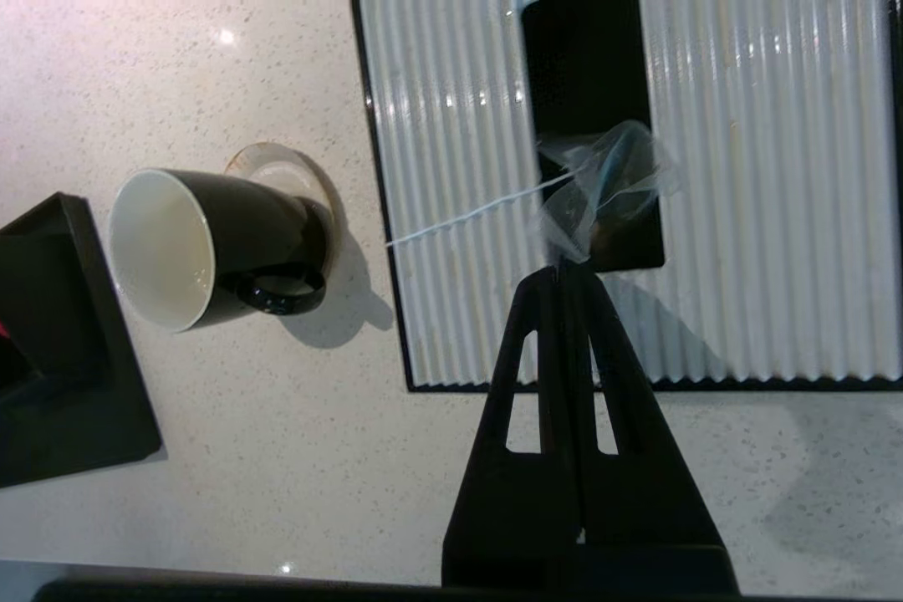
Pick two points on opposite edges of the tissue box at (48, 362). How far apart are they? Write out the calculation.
Real span ≈ 25.9 cm
Opposite edges: (19, 217), (70, 472)
Span in the image = √((70 − 19)² + (472 − 217)²) = 260 px
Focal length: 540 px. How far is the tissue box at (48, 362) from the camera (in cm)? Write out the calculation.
Depth = focal length × real span ÷ span in the image = 540 × 25.9 ÷ 260 = 53.8 cm
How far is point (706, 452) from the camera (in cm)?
28.2
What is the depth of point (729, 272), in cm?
12.3
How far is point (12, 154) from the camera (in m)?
0.51
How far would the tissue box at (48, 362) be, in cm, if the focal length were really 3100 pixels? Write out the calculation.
Depth = focal length × real span ÷ span in the image = 3100 × 25.9 ÷ 260 = 308.8 cm
